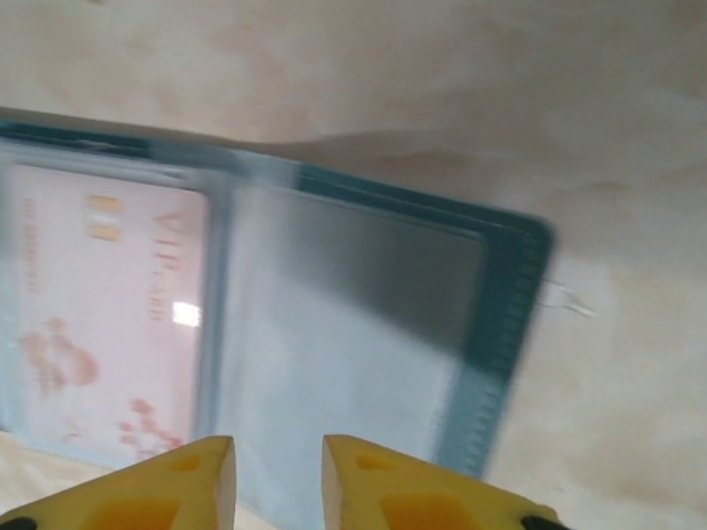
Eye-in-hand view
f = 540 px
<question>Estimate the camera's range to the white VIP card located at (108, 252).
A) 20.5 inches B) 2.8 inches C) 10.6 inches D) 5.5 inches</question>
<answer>D) 5.5 inches</answer>
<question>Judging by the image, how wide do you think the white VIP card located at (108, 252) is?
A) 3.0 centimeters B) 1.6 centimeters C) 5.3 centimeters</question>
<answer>C) 5.3 centimeters</answer>
